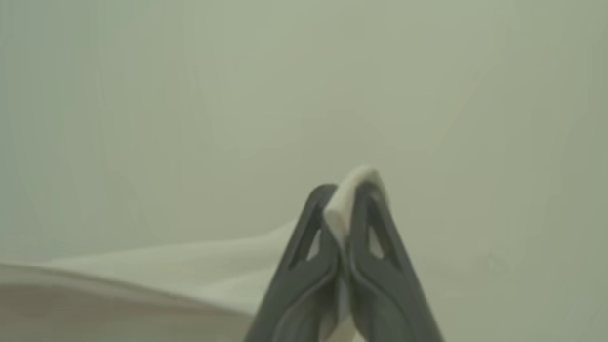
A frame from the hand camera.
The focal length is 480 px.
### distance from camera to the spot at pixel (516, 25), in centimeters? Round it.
33 cm.

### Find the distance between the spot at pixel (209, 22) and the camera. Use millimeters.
389 mm.

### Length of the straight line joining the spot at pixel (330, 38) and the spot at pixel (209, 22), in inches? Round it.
4 in.

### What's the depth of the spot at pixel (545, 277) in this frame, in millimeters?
317 mm.

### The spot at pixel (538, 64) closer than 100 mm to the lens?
No.

